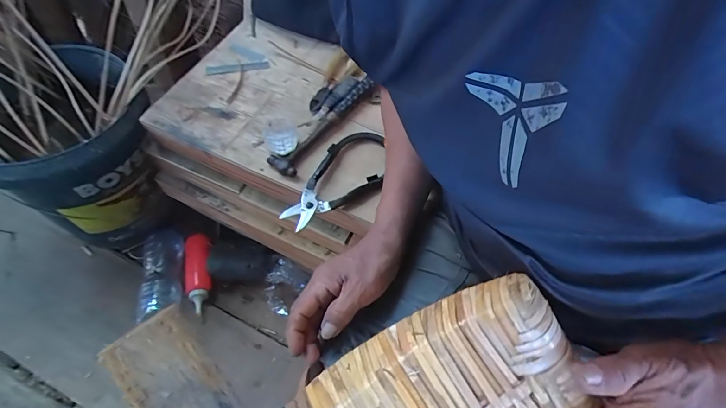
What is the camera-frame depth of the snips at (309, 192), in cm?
56.1
